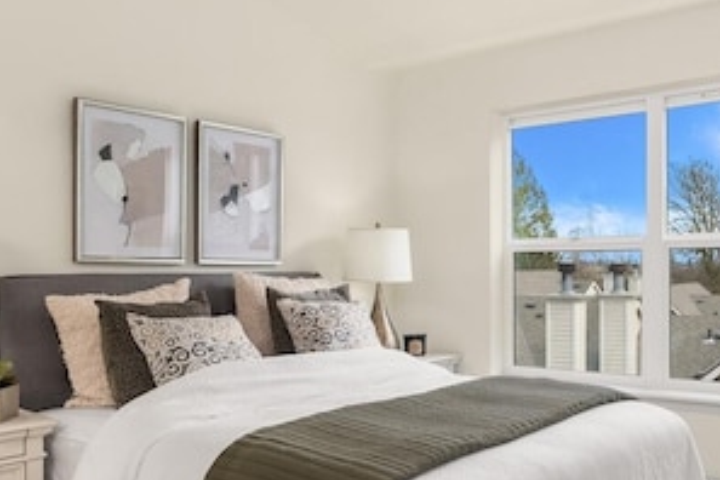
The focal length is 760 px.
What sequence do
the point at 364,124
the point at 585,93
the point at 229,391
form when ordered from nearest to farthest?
the point at 229,391
the point at 585,93
the point at 364,124

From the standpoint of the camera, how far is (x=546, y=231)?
4.44 m

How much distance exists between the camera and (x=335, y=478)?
5.89ft

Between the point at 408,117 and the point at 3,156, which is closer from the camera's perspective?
the point at 3,156

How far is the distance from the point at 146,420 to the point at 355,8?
2673 millimetres

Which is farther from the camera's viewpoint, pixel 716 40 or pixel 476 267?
pixel 476 267

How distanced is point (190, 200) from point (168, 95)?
0.50 meters

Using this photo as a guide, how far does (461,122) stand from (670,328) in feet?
5.77

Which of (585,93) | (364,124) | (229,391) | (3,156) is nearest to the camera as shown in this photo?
(229,391)

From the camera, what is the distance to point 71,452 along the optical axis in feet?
8.82

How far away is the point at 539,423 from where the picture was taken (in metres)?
2.26

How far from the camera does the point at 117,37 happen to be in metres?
3.69

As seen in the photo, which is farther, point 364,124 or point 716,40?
point 364,124

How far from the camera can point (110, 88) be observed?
366 cm

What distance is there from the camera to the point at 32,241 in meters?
3.36

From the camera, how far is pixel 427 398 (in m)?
2.58

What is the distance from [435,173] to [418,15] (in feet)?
3.21

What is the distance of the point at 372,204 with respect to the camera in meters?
4.89

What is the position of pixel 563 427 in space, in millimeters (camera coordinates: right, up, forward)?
(639, -588, 2292)

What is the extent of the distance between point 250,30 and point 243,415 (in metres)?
2.49

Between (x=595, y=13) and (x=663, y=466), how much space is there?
2.42 metres

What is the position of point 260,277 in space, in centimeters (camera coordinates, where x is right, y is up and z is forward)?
(-48, -20, 386)

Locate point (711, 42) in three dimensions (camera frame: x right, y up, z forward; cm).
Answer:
(170, 95, 365)
